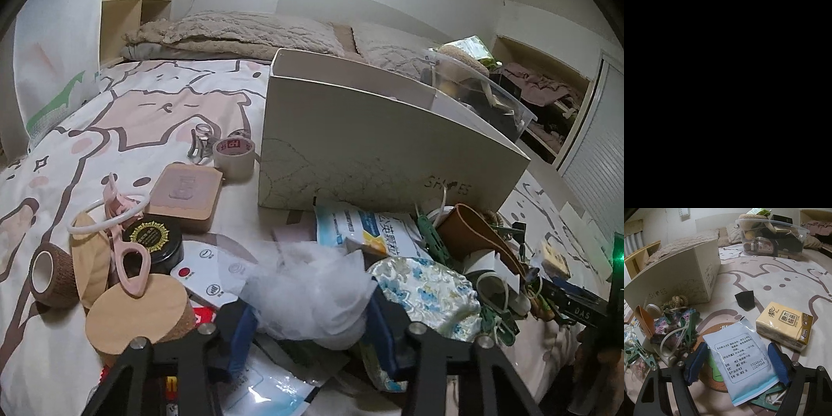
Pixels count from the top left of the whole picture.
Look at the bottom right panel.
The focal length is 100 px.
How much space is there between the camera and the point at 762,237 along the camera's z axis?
1.168 ft

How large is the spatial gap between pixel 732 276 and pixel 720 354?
23.1 centimetres

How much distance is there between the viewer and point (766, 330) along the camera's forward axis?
4.45 inches

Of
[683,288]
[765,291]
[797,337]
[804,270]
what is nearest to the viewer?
[797,337]

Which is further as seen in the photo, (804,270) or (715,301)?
(804,270)

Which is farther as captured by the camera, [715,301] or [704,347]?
[715,301]

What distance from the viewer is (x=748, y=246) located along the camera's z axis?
423mm

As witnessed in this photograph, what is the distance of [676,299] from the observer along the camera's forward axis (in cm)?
15.8

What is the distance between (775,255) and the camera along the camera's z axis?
401mm

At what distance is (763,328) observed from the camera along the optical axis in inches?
4.60

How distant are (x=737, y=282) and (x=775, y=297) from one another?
10.8cm

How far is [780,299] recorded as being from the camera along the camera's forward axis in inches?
7.00

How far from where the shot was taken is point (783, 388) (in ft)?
0.216

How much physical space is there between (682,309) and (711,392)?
0.139 meters

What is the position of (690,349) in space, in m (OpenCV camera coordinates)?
(-0.053, 0.050, 0.121)

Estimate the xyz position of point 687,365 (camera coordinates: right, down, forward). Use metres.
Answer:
(-0.034, 0.043, 0.068)

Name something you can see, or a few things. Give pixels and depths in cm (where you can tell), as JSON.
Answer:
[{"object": "tissue pack", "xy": [785, 325], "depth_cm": 10.4}, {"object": "round cork coaster", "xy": [711, 380], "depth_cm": 9.0}, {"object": "black card", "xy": [745, 300], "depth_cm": 16.9}, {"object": "clear plastic bin", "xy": [771, 238]}, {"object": "pale blue medicine sachet", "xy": [742, 360], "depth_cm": 9.3}]

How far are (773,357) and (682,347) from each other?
11.8 centimetres
